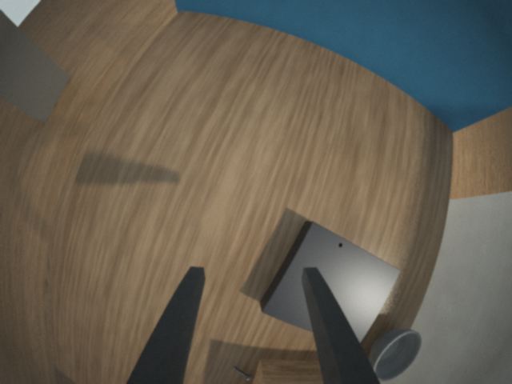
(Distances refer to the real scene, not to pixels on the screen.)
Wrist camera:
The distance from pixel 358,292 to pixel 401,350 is 0.172 m.
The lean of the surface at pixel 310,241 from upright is 90°.
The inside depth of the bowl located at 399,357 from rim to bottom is 0.036 m.
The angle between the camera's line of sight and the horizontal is 83°.
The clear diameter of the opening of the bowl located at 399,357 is 0.082 m.
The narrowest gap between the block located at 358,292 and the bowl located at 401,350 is 0.036 m.
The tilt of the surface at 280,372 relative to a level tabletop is 90°.
